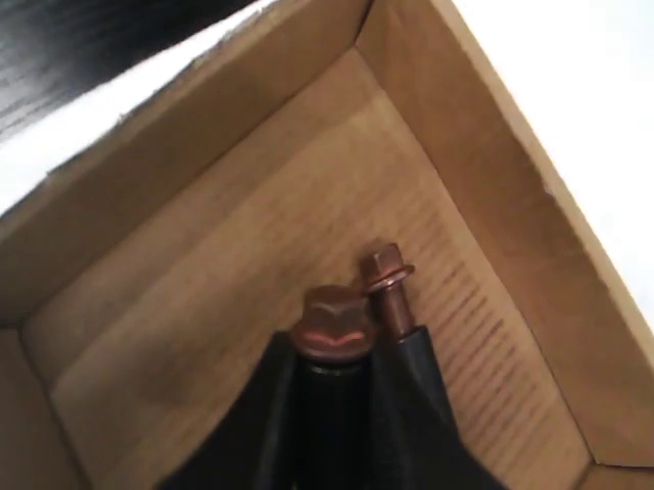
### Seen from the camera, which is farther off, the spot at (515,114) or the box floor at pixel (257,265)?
The box floor at pixel (257,265)

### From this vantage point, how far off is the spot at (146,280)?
About 18 centimeters

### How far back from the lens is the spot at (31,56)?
About 19 centimeters

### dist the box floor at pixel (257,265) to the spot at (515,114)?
About 10 centimeters

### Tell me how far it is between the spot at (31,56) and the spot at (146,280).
About 10 centimeters

